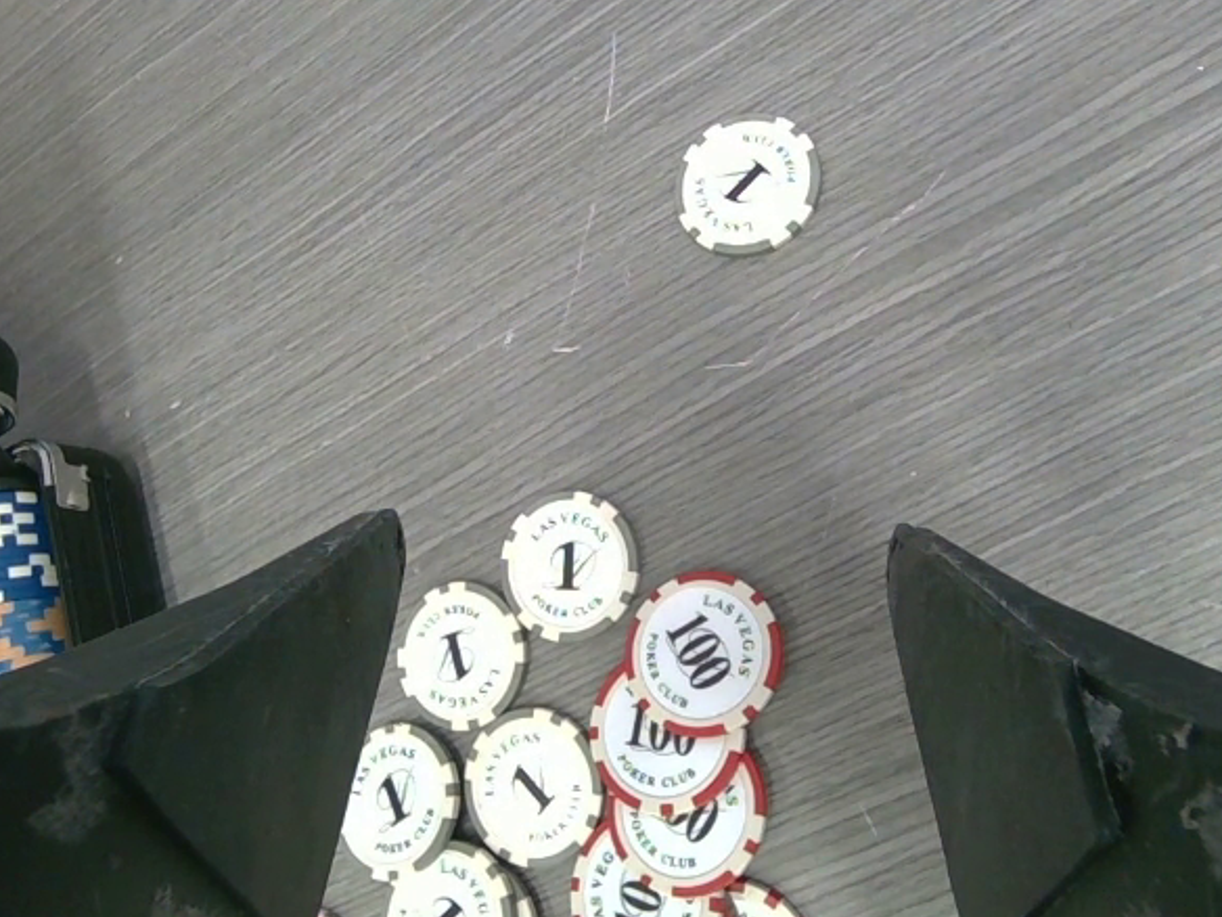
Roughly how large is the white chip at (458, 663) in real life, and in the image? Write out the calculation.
Actual size ~ 3.7 cm
Edge pixels: (430, 712), (498, 597)
Size in pixels = sqrt((498 - 430)**2 + (712 - 597)**2) = 134 px
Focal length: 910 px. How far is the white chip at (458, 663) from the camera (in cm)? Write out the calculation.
Distance = focal length * actual size / size in pixels = 910 * 3.7 / 134 = 25.1 cm
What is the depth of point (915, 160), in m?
0.230
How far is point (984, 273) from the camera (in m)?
0.220
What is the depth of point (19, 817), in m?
0.062
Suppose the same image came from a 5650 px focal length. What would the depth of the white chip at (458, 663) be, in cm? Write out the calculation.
Distance = focal length * actual size / size in pixels = 5650 * 3.7 / 134 = 156.0 cm
